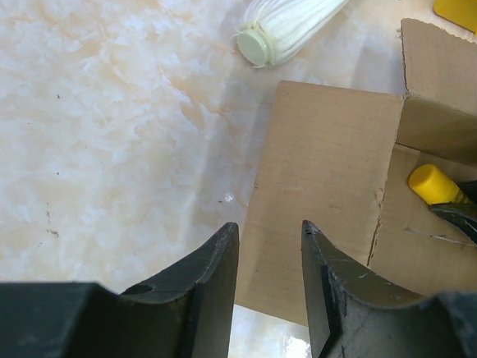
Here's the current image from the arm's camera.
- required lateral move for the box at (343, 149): right
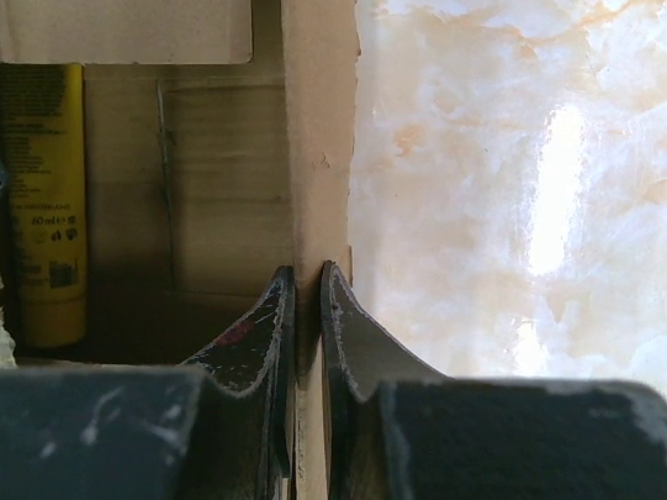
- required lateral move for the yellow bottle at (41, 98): left
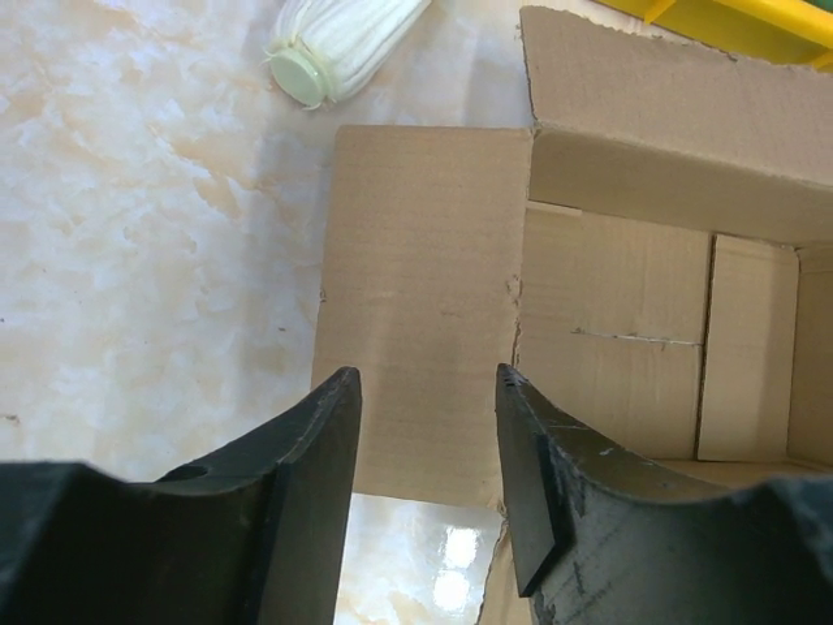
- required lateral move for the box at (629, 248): right
